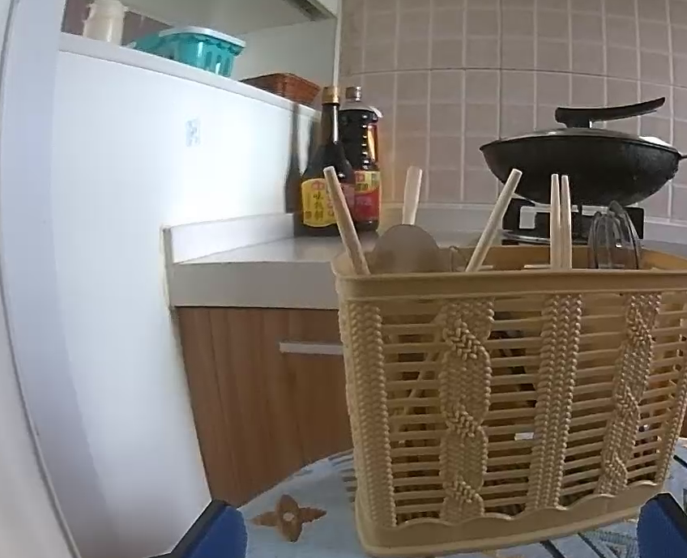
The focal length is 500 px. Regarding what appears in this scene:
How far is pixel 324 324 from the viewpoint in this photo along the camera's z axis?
52.7 cm

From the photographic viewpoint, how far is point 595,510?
22.0 centimetres

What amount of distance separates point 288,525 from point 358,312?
0.463 feet

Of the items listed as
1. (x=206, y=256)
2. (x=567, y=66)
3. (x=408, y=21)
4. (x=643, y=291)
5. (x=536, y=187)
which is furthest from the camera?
(x=408, y=21)

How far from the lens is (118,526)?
461mm

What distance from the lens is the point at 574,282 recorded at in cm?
19.3

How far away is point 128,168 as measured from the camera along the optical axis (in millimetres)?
506

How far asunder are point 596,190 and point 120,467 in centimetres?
68.5

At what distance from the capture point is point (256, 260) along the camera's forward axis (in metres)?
0.539

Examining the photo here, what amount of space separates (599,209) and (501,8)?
54.9cm

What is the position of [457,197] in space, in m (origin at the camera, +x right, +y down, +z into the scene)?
(0.233, -0.176, 1.025)

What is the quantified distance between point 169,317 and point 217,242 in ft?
0.422

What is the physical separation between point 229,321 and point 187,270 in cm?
7.8

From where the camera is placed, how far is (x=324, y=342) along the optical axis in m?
0.531

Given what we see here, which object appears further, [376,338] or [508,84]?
[508,84]

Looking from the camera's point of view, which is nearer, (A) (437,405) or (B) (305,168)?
(A) (437,405)

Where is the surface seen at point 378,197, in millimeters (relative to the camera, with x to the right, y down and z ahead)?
(66, -163, 982)

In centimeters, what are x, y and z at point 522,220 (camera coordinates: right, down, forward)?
(27.6, -9.8, 74.9)

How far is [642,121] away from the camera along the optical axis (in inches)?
34.15

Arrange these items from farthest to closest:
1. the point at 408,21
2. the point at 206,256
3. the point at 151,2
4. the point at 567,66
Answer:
the point at 408,21, the point at 567,66, the point at 151,2, the point at 206,256

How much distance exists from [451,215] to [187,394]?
649 millimetres

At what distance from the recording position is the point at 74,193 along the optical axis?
0.432m
